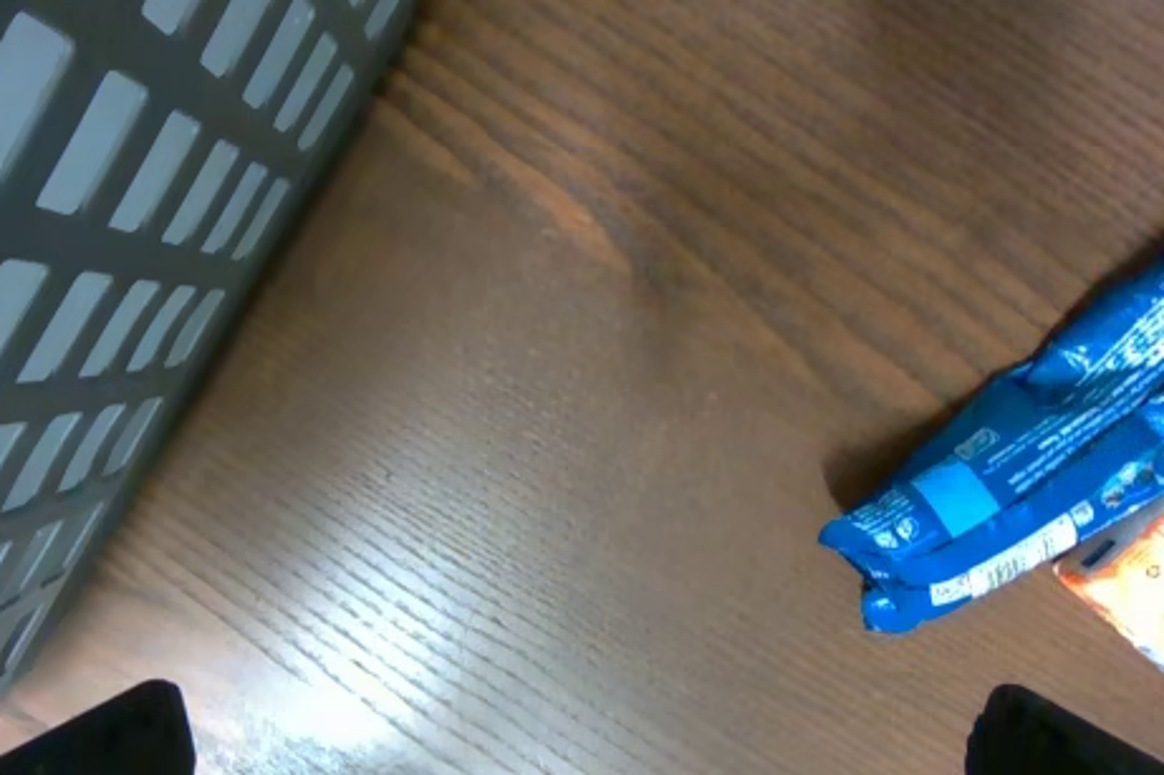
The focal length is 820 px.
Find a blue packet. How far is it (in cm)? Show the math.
Position in the image: (1104, 417)
Endpoints: (1049, 344), (1161, 490)
Apparent size = √((1161 - 1049)² + (490 - 344)²) = 184 px
Real size ≈ 5.6 cm
Depth = focal length · real size / apparent size = 820 · 5.6 / 184 = 25.0 cm
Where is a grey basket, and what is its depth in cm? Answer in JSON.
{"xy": [49, 147], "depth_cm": 13.2}
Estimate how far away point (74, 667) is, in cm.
29.7
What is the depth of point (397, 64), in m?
0.28
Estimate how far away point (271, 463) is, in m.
0.29
